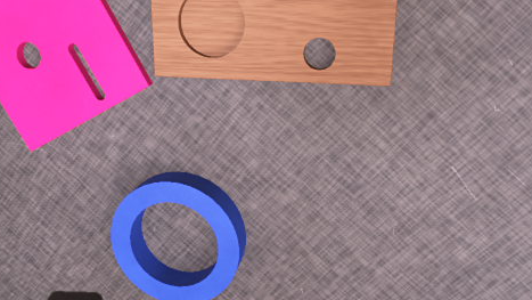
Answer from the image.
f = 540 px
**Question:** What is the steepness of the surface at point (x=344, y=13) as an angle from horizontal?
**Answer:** 0 deg.

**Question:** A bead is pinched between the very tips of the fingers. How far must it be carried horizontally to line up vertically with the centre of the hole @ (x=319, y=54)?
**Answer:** 0.022 m.

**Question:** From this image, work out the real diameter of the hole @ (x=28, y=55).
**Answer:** 0.022 m.

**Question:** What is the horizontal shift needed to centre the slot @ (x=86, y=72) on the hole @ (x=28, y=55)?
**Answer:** 0.051 m.

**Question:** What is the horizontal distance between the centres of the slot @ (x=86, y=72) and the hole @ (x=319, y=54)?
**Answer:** 0.184 m.

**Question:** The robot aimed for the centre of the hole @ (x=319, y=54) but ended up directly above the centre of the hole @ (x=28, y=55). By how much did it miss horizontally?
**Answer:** 0.233 m.

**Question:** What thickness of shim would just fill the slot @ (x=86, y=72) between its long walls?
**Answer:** 0.009 m.

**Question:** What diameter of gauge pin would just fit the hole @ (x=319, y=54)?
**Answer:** 0.023 m.

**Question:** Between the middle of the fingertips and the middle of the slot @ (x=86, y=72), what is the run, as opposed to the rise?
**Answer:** 0.202 m.

